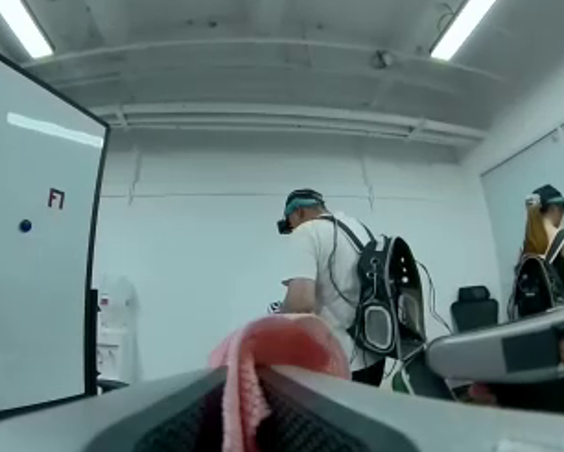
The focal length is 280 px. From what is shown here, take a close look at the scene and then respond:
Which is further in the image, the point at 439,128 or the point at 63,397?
the point at 439,128

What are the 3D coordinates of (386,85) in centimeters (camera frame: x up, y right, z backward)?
(159.0, 123.6, -298.4)

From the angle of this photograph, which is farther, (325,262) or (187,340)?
(187,340)

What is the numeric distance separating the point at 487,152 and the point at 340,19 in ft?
7.839

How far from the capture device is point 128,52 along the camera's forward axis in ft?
7.647

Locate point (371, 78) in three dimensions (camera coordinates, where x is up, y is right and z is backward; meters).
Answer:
(1.658, 1.057, -2.945)

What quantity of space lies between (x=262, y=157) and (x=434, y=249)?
83.76 inches

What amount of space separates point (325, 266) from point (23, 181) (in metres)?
1.045

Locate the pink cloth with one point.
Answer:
(268, 356)

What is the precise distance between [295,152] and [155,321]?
7.460 ft

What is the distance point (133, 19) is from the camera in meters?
2.112

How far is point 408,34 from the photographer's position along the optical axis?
8.534 feet

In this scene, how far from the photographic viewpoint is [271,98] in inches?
116.92

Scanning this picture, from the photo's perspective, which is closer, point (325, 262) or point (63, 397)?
point (63, 397)

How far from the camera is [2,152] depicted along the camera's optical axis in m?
0.462

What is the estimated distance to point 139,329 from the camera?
2.273 meters

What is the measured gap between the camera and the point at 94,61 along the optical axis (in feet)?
7.546

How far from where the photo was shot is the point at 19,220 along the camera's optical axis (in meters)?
0.507
